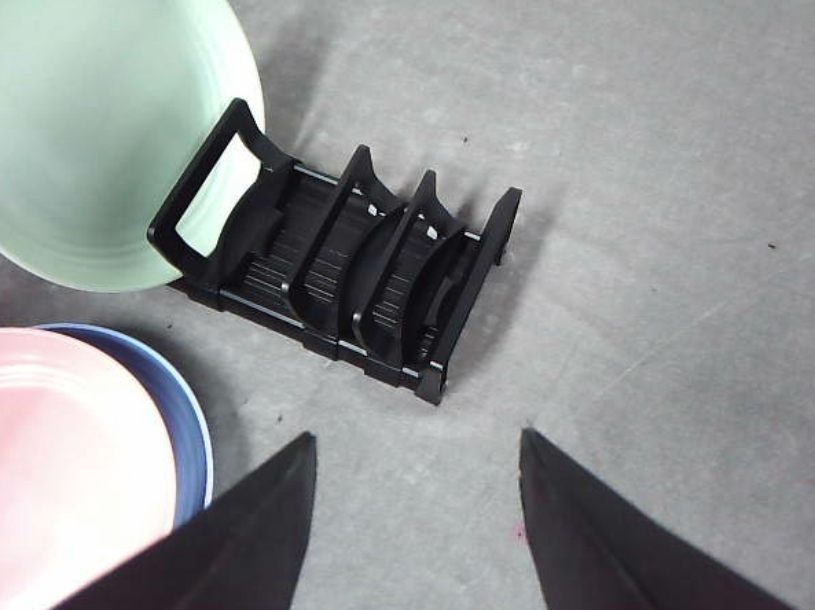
If the camera were level and pointing due south, would the pink plate at (70, 456) be toward the west or east?

east

Which direction, left or right, would you tug the pale green plate at (105, 77) to get it nearer the middle of the image?

right

